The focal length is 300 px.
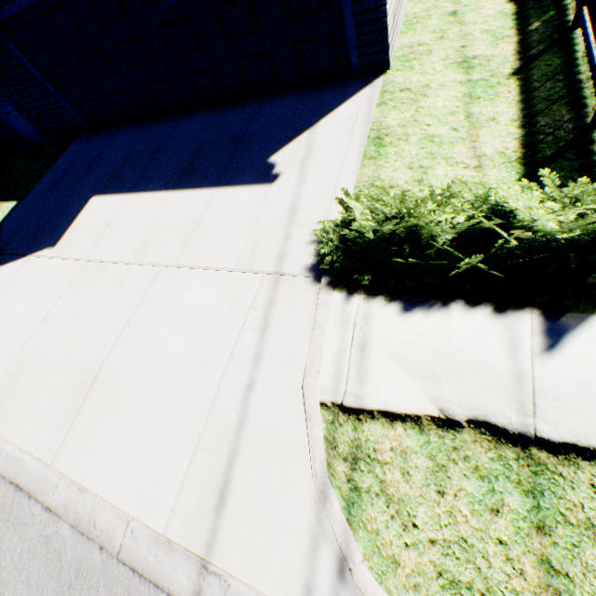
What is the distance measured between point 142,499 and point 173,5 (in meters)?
8.72

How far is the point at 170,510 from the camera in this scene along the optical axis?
10.5ft

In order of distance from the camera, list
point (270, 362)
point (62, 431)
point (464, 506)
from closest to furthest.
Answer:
point (464, 506), point (270, 362), point (62, 431)

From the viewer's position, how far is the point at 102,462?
3.76 m

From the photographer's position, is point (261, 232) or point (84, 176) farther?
point (84, 176)

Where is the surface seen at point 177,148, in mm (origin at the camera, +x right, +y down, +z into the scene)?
(-2958, -3666, 7309)

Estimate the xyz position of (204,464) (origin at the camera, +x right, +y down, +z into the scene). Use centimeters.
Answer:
(-104, 186, 333)

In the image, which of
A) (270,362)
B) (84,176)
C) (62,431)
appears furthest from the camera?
(84,176)

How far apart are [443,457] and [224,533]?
223 centimetres

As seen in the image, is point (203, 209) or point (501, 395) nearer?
point (501, 395)

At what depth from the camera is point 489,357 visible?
2895 millimetres

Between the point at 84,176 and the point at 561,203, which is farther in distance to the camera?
the point at 84,176

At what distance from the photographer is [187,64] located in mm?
7078

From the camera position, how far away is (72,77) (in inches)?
326

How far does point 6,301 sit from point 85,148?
5.59m

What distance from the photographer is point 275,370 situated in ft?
11.8

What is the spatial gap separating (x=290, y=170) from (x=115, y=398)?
461 centimetres

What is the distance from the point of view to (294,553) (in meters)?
2.69

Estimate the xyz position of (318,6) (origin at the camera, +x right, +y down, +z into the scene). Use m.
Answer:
(0.37, -5.35, 5.48)

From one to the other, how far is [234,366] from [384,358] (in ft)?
6.06

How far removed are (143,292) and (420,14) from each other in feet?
27.7

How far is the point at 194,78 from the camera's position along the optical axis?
7.34 metres

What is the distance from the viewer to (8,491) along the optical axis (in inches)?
158
